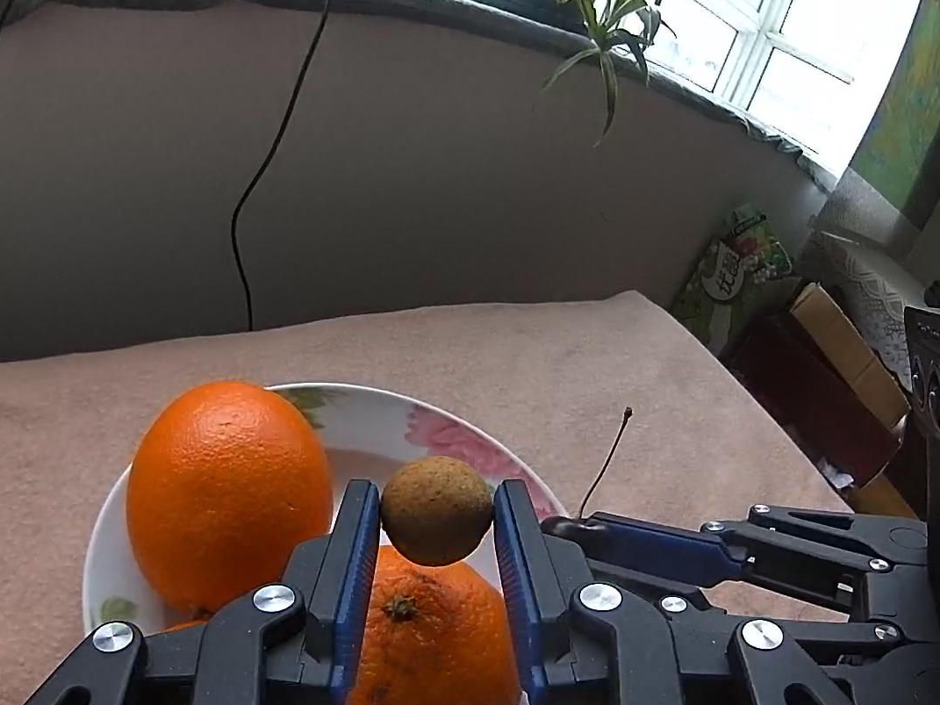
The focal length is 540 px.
> How far off is the small brown fruit at (435, 504) from whoever took this picture?
Depth: 0.116 m.
> Edge to edge, how wide is the small brown fruit at (435, 504)?
I'd say 0.025 m.
